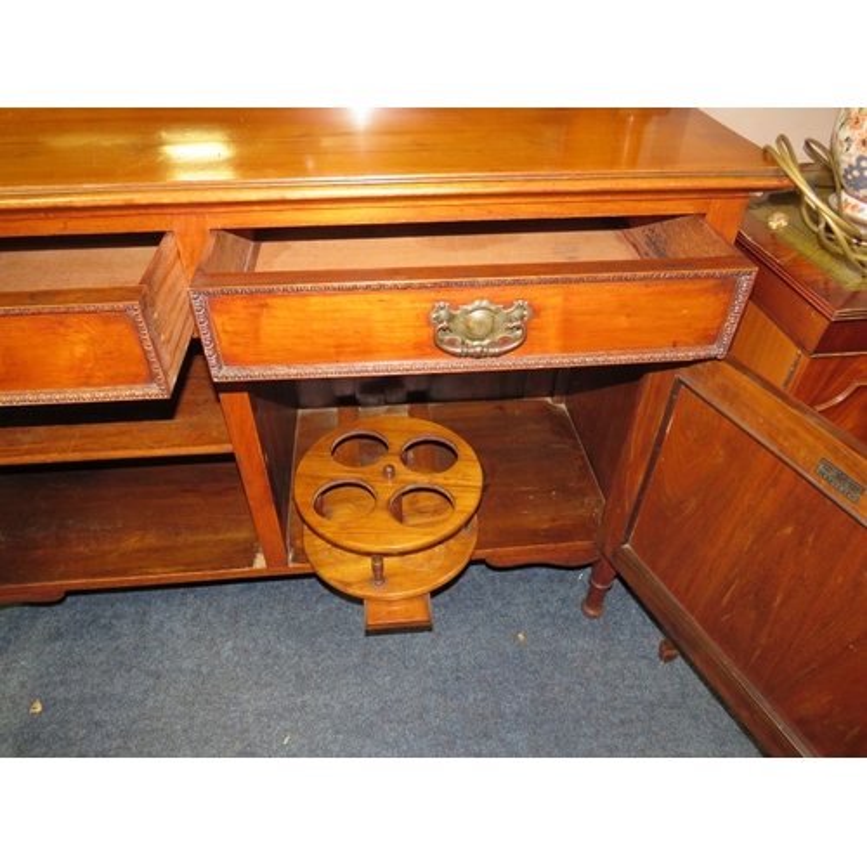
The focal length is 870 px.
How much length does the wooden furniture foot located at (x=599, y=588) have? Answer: close to 10.0 centimeters
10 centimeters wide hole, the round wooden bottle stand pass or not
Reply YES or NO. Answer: NO
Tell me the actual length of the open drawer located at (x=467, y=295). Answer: Around 65.0 centimeters, longest side.
